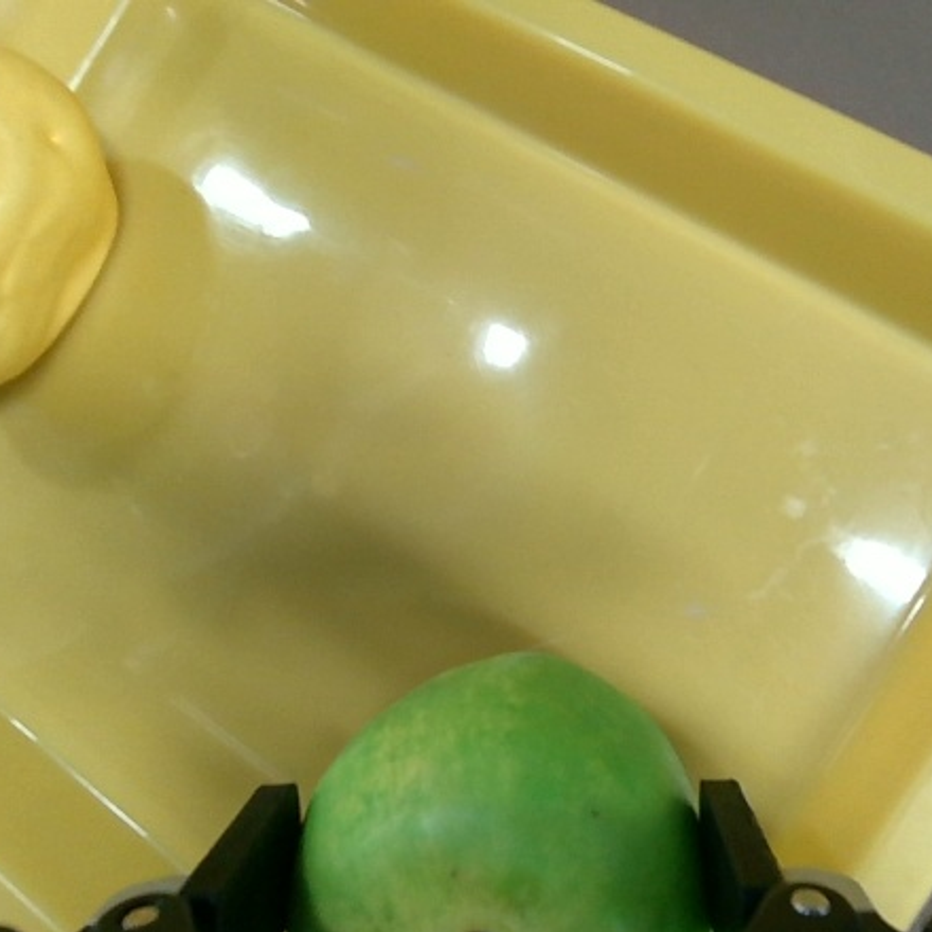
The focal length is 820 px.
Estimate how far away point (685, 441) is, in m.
0.196
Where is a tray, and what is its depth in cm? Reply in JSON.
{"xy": [509, 327], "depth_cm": 20.8}
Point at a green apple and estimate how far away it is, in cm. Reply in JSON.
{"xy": [498, 852], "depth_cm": 11.6}
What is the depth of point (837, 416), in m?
0.189
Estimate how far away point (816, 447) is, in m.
0.189
